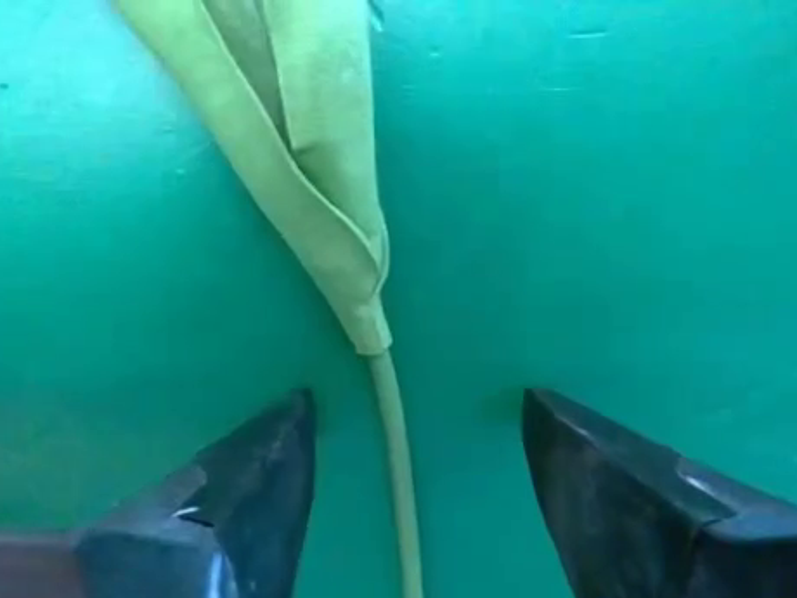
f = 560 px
**Question:** lateral offset of the thin green stem located at column 395, row 477 from the end effector's fingertips.
**Answer:** 0.4 cm to the left.

**Question:** How much up or down, in gripper terms, separates the jaws' aim from the thin green stem located at column 395, row 477?
**Answer:** 1.2 cm down.

**Question:** Is the folded leaf located at column 309, row 156 within a radius of 10 cm around the gripper fingertips?
**Answer:** Yes.

**Question:** Give me the range from the camera to the thin green stem located at column 395, row 477.
**Answer:** 11.0 cm.

